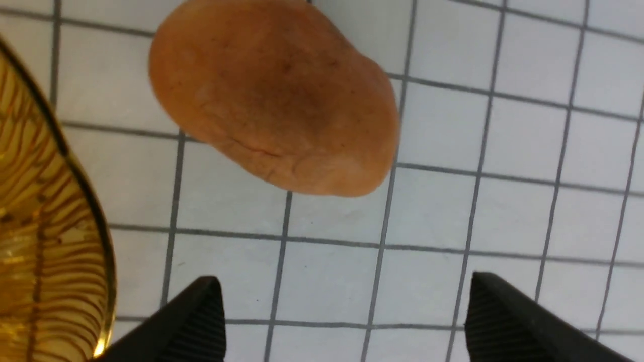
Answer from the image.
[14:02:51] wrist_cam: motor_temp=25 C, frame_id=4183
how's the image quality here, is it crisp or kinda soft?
it's a bit soft and blurry, with fairly dim lighting.
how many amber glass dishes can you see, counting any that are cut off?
just one
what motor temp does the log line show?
25 C
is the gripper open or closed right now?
it's open
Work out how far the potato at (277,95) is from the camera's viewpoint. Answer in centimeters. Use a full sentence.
The camera depth at the potato at (277,95) is 14.2 cm.
